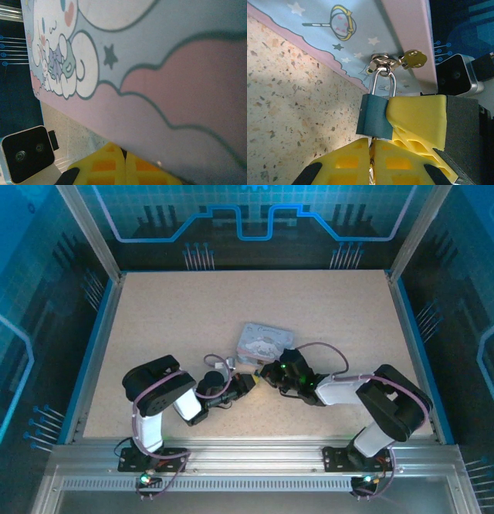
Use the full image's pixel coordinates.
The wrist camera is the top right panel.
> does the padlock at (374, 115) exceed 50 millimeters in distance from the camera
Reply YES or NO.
YES
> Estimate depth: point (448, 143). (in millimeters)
about 82 millimeters
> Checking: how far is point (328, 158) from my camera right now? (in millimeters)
about 68 millimeters
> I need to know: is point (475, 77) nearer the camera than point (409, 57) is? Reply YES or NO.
NO
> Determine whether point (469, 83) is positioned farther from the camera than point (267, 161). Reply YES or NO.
YES
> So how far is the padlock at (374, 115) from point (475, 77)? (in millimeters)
about 122 millimeters
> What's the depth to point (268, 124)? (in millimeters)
about 72 millimeters
